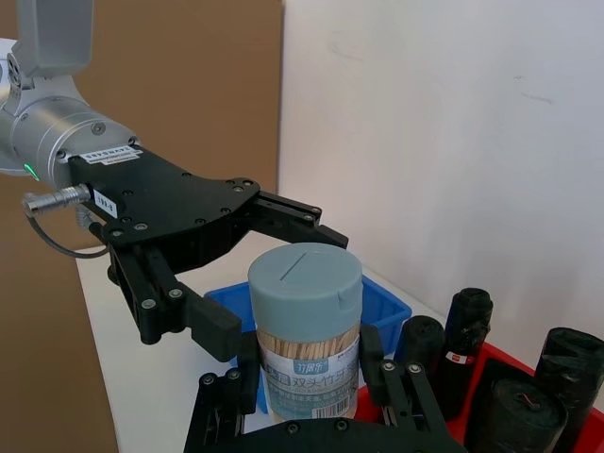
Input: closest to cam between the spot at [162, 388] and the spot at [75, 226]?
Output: The spot at [162, 388] is in front.
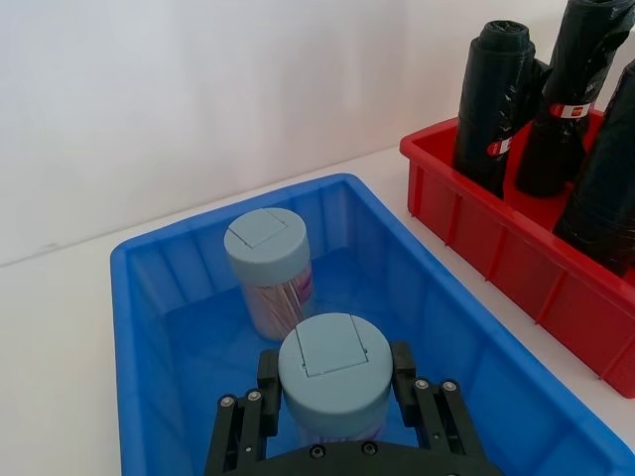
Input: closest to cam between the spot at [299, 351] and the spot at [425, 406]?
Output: The spot at [425, 406] is in front.
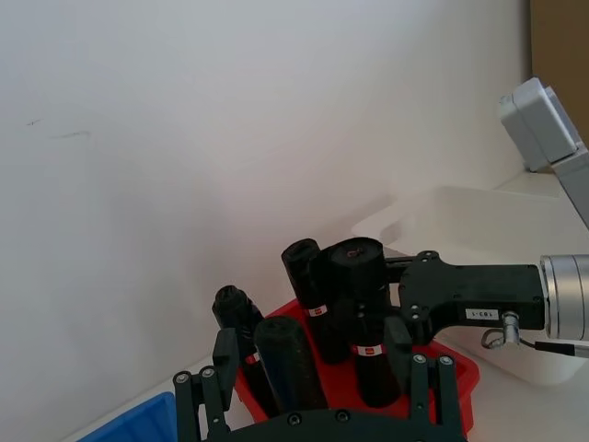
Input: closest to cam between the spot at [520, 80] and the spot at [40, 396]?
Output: The spot at [40, 396] is in front.
